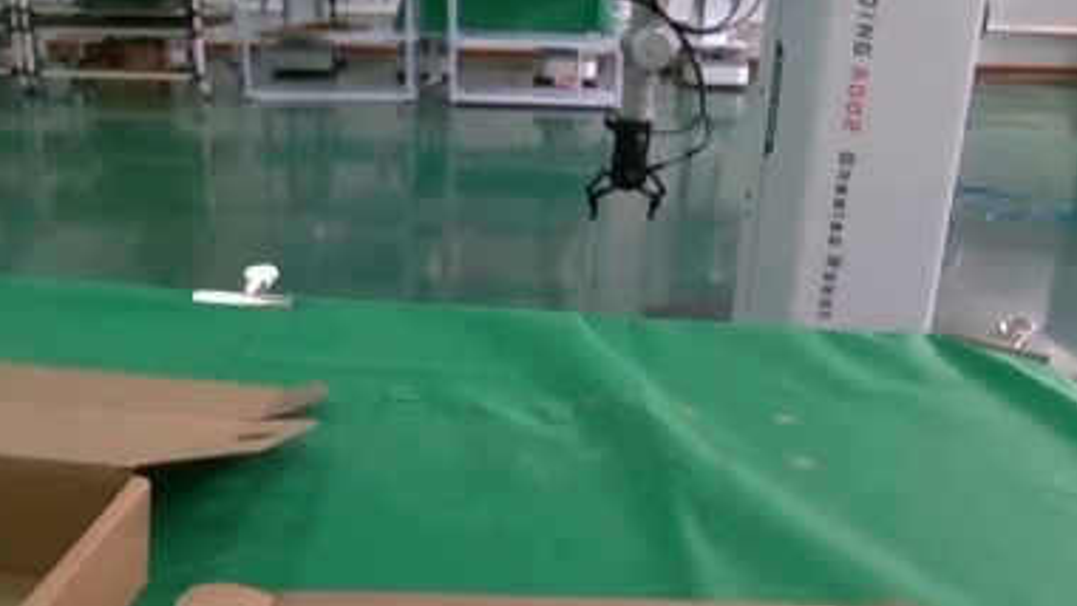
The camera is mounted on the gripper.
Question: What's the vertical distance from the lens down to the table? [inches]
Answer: Approximately 10.1 inches

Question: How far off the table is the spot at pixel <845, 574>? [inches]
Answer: Approximately 0.0 inches

